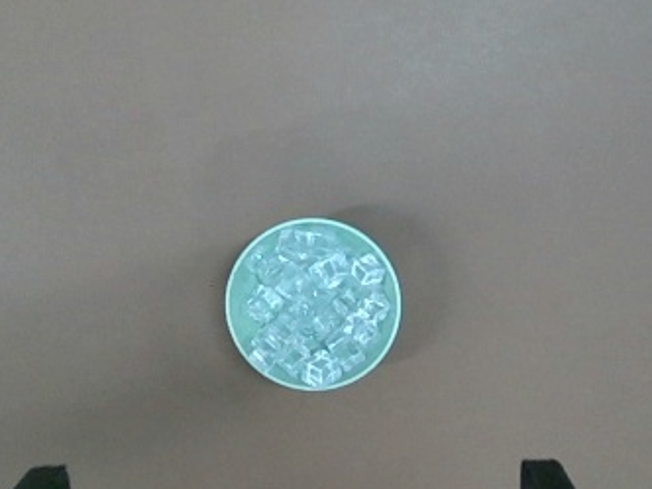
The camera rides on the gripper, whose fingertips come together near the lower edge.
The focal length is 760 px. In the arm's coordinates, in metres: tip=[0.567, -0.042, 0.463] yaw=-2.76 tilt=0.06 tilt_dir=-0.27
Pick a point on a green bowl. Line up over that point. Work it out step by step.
Green bowl: pixel (358, 244)
Where the gripper would land: (354, 232)
Gap right in the image ≈ 0.003 m
Gap up in the image ≈ -0.010 m
Image right, in the arm's axes = (cos(yaw), sin(yaw)) = (cos(-2.76), sin(-2.76)) = (-0.928, -0.372)
Image up, in the arm's axes = (-sin(yaw), cos(yaw)) = (0.372, -0.928)
Move = gap right × image right + gap up × image up = 0.003 × (-0.928, -0.372) + (-0.010) × (0.372, -0.928) = (-0.007, 0.008) m
Goal = tip + move = (0.567, -0.042) + (-0.007, 0.008) = (0.560, -0.034) m
Distance to move = √((-0.007)² + 0.008²) = 0.011 m
Already lined up (within 0.02 m)? 0.011 < 0.02, so yes
